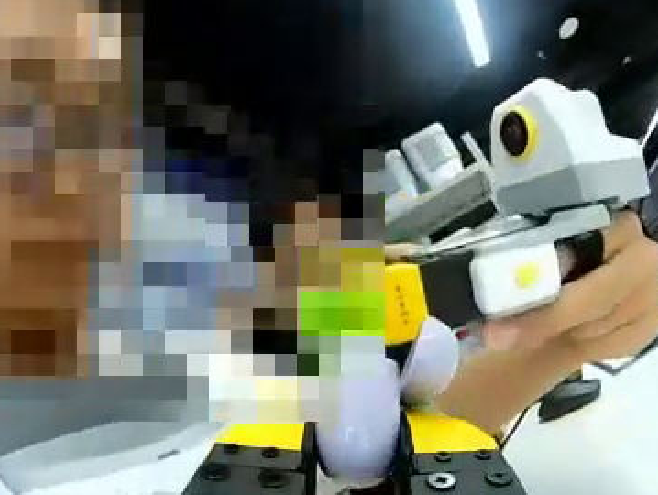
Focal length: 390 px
### Give me the range from the camera to the spot at x=244, y=466.
7.5 centimeters

### Estimate the distance that separates the spot at x=462, y=303 and the spot at x=653, y=354.
49.7 centimeters

### How much farther than the spot at x=636, y=230 is the spot at x=655, y=176 from the camera?
38.7 centimeters

